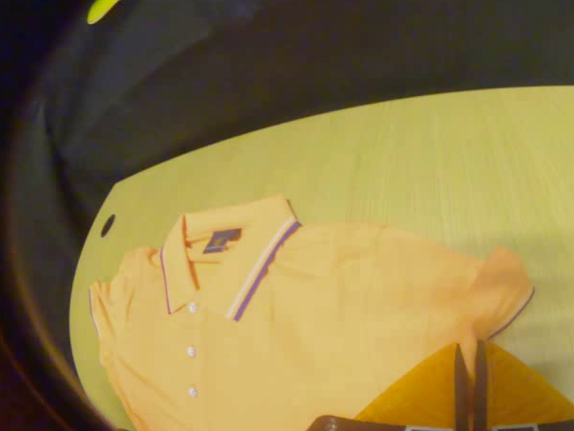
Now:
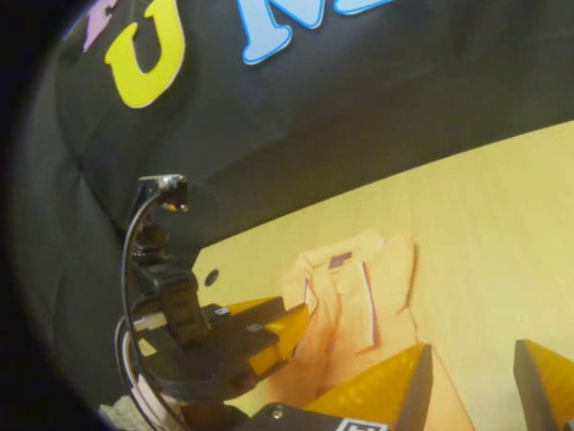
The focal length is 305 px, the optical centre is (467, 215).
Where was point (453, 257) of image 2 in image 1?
[399, 290]
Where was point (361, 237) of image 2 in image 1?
[263, 204]
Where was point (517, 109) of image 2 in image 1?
[560, 50]
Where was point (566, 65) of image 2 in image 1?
out of view
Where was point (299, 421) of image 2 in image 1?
on the gripper
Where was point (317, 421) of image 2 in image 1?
on the gripper
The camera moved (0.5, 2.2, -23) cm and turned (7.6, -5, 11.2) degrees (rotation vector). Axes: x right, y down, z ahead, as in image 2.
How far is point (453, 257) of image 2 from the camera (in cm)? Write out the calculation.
Match in image 1: (399, 290)
Lens distortion: too large to triangulate
Depth by eye ≈ 41.6 cm
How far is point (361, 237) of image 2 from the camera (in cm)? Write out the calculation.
Match in image 1: (263, 204)
Lens distortion: too large to triangulate
Depth by eye ≈ 49.9 cm
